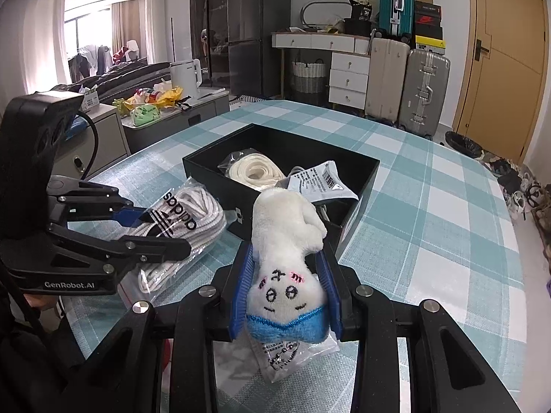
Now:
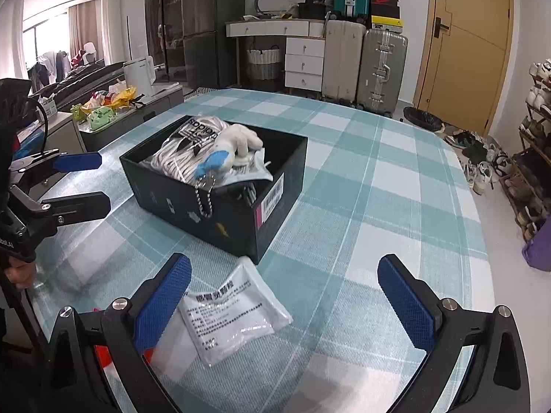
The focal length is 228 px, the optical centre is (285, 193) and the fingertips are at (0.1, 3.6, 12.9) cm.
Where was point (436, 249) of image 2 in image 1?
[482, 277]
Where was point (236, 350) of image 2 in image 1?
[301, 366]
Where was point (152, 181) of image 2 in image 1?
[223, 188]
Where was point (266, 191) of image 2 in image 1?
[351, 210]
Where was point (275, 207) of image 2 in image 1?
[351, 226]
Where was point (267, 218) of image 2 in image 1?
[345, 236]
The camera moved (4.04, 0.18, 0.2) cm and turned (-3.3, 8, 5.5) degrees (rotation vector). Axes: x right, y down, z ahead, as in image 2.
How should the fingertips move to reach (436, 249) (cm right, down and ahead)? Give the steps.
In image 1: (482, 277)
Lens distortion: too large to triangulate
Estimated depth ≈ 21.1 cm
Right of the camera ≈ 17.2 cm
Down from the camera ≈ 6.4 cm
Offset = (right, down, depth) − fingertips = (17.2, 6.4, 21.1) − (0.1, 3.6, 12.9) = (17.1, 2.8, 8.2) cm
Between the fingers? no
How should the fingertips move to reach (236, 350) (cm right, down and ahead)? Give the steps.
In image 1: (301, 366)
Lens distortion: too large to triangulate
Estimated depth ≈ 13.6 cm
Right of the camera ≈ -3.6 cm
Down from the camera ≈ 11.6 cm
Offset = (right, down, depth) − fingertips = (-3.6, 11.6, 13.6) − (0.1, 3.6, 12.9) = (-3.7, 8.0, 0.7) cm
Between the fingers? no
